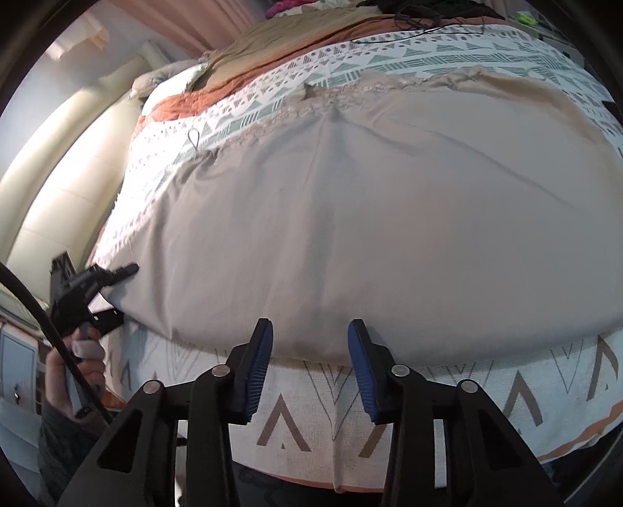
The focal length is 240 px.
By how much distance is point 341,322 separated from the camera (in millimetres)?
150

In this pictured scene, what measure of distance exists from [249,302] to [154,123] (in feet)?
3.290

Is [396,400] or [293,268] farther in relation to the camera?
[293,268]

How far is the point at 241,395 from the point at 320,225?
0.446 feet

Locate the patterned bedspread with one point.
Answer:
[296,394]

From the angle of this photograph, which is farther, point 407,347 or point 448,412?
point 407,347

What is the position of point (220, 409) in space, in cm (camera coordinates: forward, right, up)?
(6.2, -2.8, -4.1)

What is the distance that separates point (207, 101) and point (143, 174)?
39.3cm

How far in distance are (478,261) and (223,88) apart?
41.84 inches

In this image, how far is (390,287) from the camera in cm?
14.3

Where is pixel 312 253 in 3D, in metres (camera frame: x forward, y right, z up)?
(0.176, -0.001, 0.010)

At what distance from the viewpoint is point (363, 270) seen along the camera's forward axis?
0.155 m

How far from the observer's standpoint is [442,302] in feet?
0.418

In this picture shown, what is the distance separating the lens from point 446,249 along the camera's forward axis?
13.6 centimetres

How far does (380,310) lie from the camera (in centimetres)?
14.1

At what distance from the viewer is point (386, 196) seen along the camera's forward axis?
0.168 metres

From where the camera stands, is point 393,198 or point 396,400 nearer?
point 396,400

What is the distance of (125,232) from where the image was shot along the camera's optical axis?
534 mm
